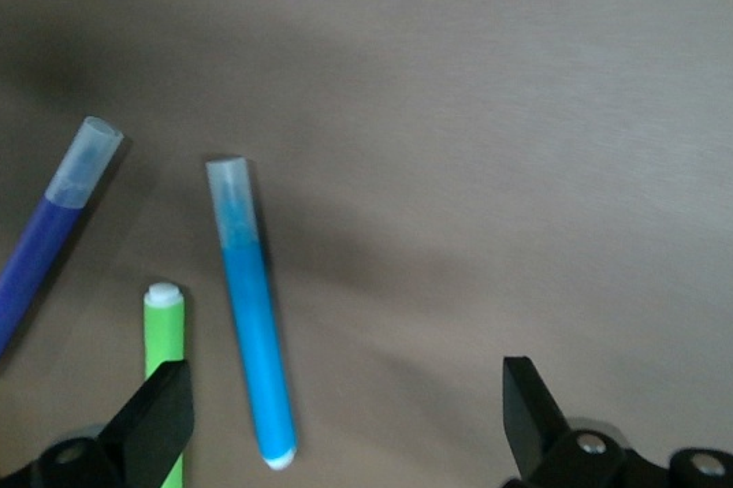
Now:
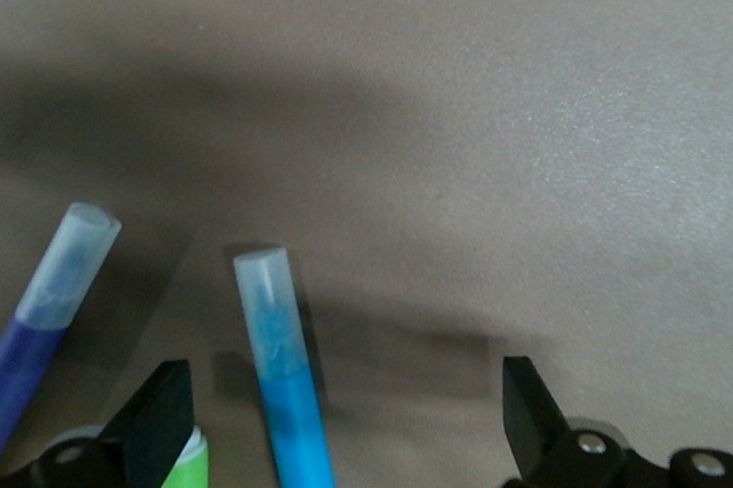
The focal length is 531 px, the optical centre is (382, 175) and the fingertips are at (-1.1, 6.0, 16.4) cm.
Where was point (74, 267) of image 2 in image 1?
[88, 163]
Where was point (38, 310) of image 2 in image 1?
[62, 193]
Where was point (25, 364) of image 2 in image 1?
[51, 232]
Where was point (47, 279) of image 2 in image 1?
[68, 171]
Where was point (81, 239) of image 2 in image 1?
[93, 143]
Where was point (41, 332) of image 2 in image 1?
[64, 209]
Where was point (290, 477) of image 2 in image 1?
[246, 340]
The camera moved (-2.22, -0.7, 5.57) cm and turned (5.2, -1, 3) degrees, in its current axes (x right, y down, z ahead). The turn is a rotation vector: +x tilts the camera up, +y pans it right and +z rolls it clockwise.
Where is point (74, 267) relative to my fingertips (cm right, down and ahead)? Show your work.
Same point in image 1: (88, 163)
Lens distortion: small
Corrected for the turn = (88, 163) rotated by (-5.2, 1, -3) degrees = (100, 226)
Disparity in y = 226 - 267 = -41 px
Pixels from centre = 226 - 175 = 51 px
Depth = (focal length * move down - pixels from centre * move ahead) / disparity = (531 * (-0.7) - 51 * 5.57) / (-41) = (-371.7 - 284.07) / (-41) = -655.77 / (-41) = 16.0 cm
Right of the camera = (x - centre x) * depth / focal length = (74 - 382) * 16.0 / 531 = -9.3 cm
Down from the camera = (y - centre y) * depth / focal length = (267 - 175) * 16.0 / 531 = 2.8 cm
Offset = (right, down, depth) - fingertips = (-9.3, 2.8, 16.0) - (-1.1, 6.0, 16.4) = (-8.2, -3.2, -0.4) cm
Between the fingers? no
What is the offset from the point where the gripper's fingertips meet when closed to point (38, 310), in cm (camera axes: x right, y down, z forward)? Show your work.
Same point in image 1: (62, 193)
Lens distortion: small
Corrected for the turn = (62, 193) rotated by (-5.2, 1, -3) degrees = (74, 258)
Disparity in y = 258 - 310 = -52 px
Pixels from centre = 258 - 175 = 83 px
Depth = (focal length * move down - pixels from centre * move ahead) / disparity = (531 * (-0.7) - 83 * 5.57) / (-52) = (-371.7 - 462.31) / (-52) = -834.01 / (-52) = 16.0 cm
Right of the camera = (x - centre x) * depth / focal length = (38 - 382) * 16.0 / 531 = -10.4 cm
Down from the camera = (y - centre y) * depth / focal length = (310 - 175) * 16.0 / 531 = 4.1 cm
Offset = (right, down, depth) - fingertips = (-10.4, 4.1, 16.0) - (-1.1, 6.0, 16.4) = (-9.3, -1.9, -0.4) cm
Between the fingers? no
